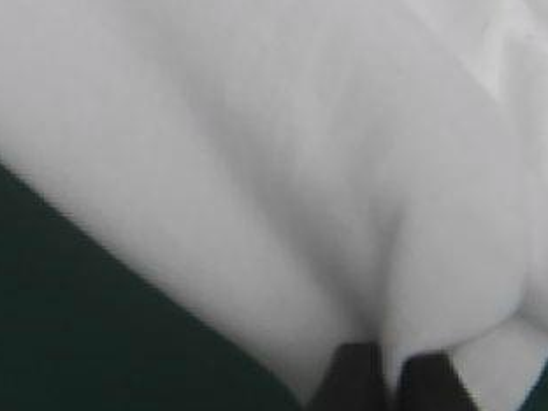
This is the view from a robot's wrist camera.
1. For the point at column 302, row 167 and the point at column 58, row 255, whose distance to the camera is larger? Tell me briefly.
Probably the point at column 58, row 255.
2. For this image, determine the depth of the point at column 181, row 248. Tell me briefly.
Around 15.3 cm.
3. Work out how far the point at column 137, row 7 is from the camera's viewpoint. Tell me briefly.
Around 15.4 cm.
